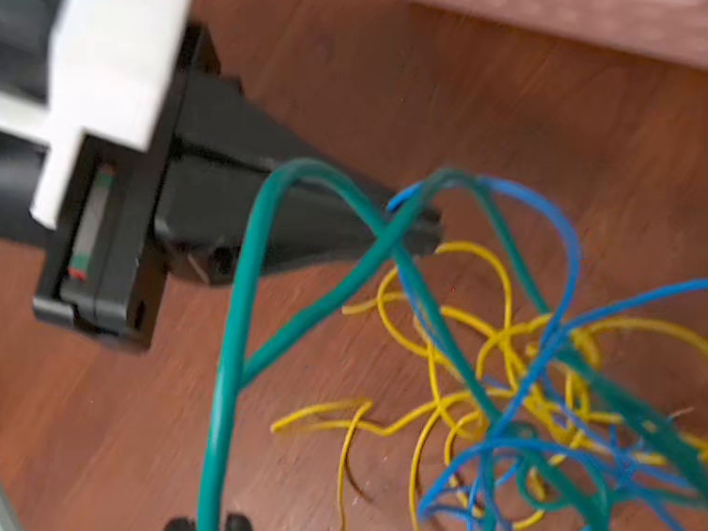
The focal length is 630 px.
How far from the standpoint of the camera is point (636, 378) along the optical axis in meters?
0.250

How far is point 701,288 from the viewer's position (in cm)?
24.9

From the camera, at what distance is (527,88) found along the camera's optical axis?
0.287 m

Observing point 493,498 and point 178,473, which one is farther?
point 178,473

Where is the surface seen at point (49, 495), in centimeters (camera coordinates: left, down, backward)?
(16.7, 11.7, -32.9)

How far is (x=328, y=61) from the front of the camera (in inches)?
12.92

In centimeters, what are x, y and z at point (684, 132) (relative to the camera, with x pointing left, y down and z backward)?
(-11.7, -4.8, -26.2)

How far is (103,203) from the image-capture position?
0.545 feet

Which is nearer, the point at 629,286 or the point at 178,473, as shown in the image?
the point at 629,286

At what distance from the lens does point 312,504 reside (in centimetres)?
27.7

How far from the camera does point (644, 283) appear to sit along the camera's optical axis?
0.838ft

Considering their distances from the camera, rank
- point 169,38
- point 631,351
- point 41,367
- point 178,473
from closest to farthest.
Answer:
1. point 169,38
2. point 631,351
3. point 178,473
4. point 41,367

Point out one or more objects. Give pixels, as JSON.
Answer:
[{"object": "green cable", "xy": [228, 347]}]

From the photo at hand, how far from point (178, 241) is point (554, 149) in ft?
0.554

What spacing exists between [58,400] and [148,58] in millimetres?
284

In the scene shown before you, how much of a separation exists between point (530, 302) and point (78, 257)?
0.174 meters

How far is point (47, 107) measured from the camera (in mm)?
123
